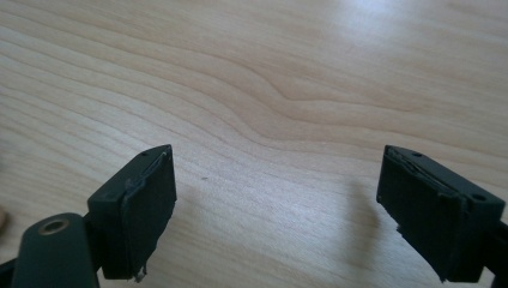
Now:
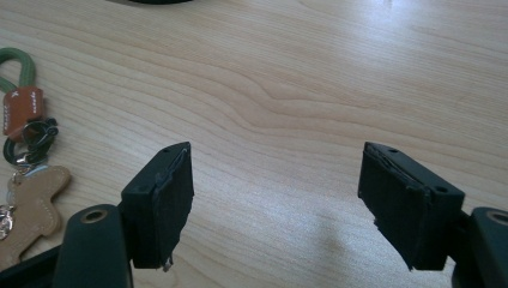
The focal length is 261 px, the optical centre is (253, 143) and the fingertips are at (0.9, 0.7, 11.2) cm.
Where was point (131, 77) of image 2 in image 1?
[95, 69]
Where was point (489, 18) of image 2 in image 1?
out of view
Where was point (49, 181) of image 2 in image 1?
out of view
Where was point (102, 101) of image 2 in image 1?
[56, 103]
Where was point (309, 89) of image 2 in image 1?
[333, 86]
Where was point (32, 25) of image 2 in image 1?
out of view
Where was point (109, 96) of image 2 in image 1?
[66, 96]
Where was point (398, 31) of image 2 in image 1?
[434, 10]
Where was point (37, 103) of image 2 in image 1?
out of view
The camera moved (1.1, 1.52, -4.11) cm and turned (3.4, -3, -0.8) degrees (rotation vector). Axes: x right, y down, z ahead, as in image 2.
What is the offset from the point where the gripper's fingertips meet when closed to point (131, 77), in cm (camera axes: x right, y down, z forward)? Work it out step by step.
In image 1: (95, 69)
Lens distortion: small
Without the rotation = (95, 69) rotated by (-3.4, 3, 0.8) degrees = (116, 85)
Parallax in x = 116 - 131 = -15 px
Pixels from centre = 116 - 253 = -137 px
Depth = (focal length * move right - pixels from centre * move ahead) / parallax = (261 * 1.1 - (-137) * (-4.11)) / (-15) = (287.1 - 563.07) / (-15) = -275.97 / (-15) = 18.4 cm
Right of the camera = (x - centre x) * depth / focal length = (131 - 253) * 18.4 / 261 = -8.6 cm
Down from the camera = (y - centre y) * depth / focal length = (77 - 143) * 18.4 / 261 = -4.7 cm
From the fingertips = (right, down, depth) - fingertips = (-8.6, -4.7, 18.4) - (0.9, 0.7, 11.2) = (-9.5, -5.4, 7.2) cm
Would the fingertips close on that exact spot? no
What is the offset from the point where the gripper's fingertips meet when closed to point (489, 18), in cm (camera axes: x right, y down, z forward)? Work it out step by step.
In image 1: out of view, so can't triangulate
Depth ≈ 20.2 cm
Right of the camera = (x - centre x) * depth / focal length = (489 - 253) * 20.2 / 261 = 18.3 cm
Down from the camera = (y - centre y) * depth / focal length = (18 - 143) * 20.2 / 261 = -9.7 cm
From the fingertips = (right, down, depth) - fingertips = (18.3, -9.7, 20.2) - (0.9, 0.7, 11.2) = (17.4, -10.4, 9.0) cm
Would the fingertips close on that exact spot? no
